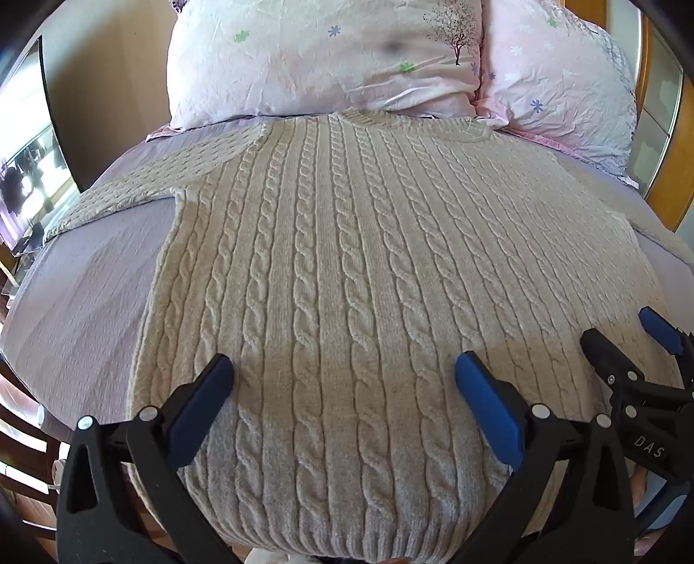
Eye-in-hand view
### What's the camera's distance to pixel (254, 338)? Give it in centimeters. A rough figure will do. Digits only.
12

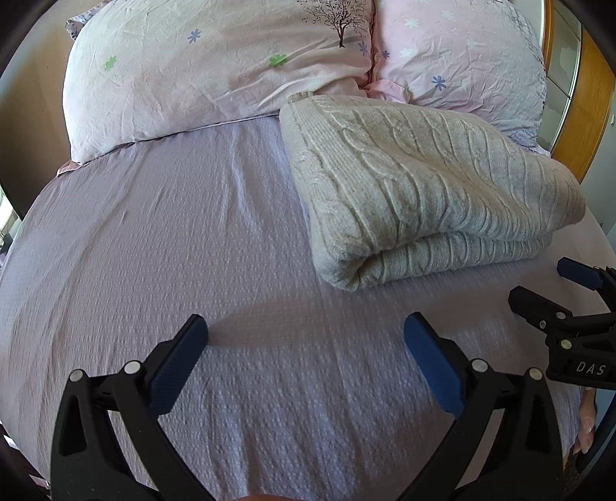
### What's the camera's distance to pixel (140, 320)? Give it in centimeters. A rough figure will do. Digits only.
10

